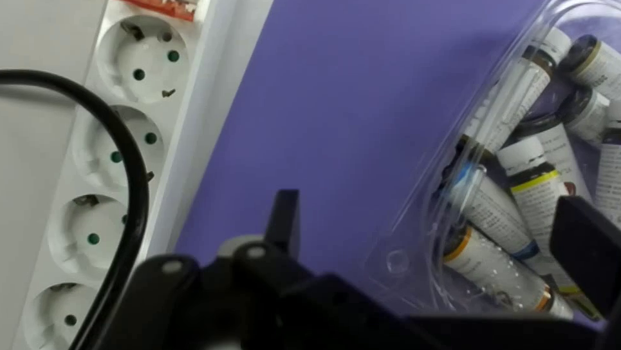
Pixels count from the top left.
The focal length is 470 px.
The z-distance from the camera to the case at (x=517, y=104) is 0.234 m.
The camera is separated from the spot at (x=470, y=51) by 0.255 m.
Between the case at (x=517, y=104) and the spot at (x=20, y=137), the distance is 0.258 m.
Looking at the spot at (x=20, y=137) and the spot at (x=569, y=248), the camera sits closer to the spot at (x=569, y=248).
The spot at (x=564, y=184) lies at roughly 0.235 m from the camera.
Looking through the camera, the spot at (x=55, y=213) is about 0.223 m away.
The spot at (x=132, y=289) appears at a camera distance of 0.103 m.
